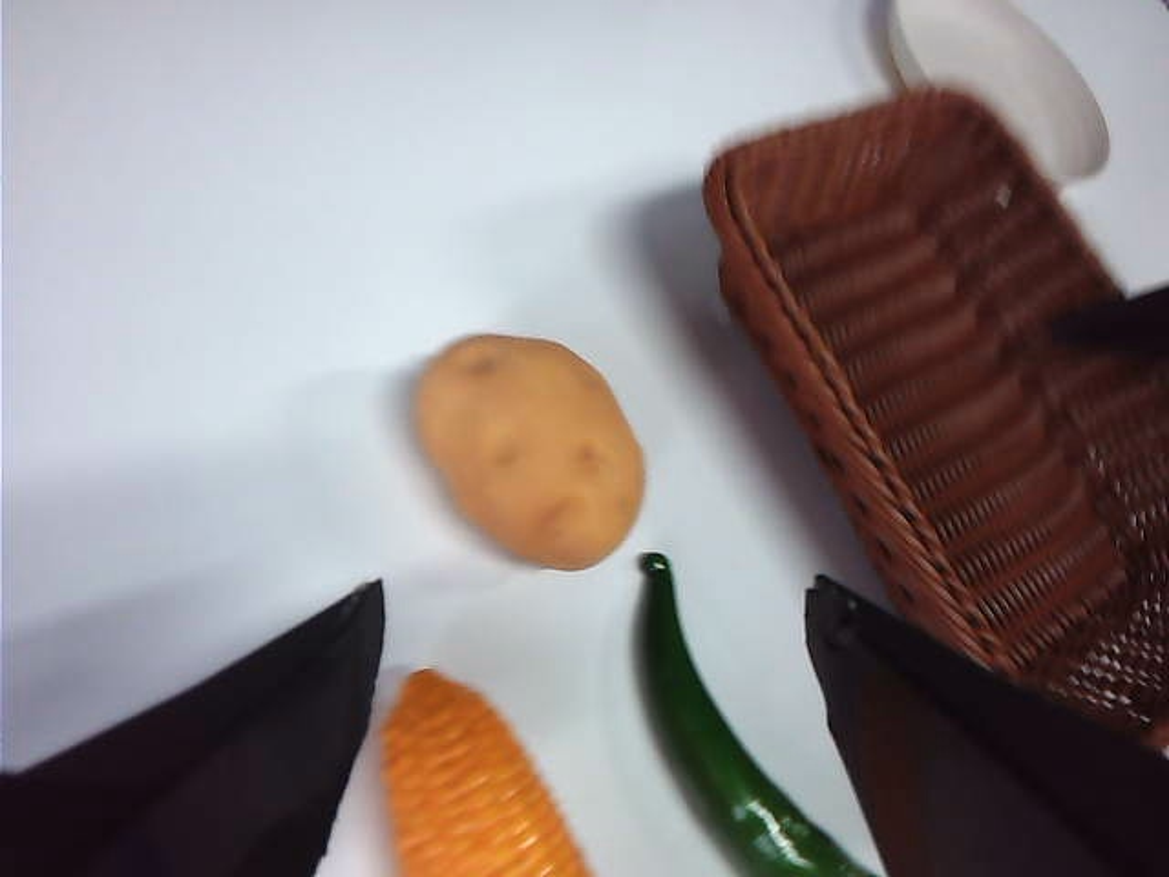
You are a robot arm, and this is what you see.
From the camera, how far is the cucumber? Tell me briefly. 28.6 centimetres from the camera.
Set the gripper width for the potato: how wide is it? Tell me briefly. 6.9 centimetres, roughly.
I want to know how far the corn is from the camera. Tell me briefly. Roughly 22.5 centimetres.
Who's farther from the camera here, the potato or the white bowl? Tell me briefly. The white bowl, I'd say.
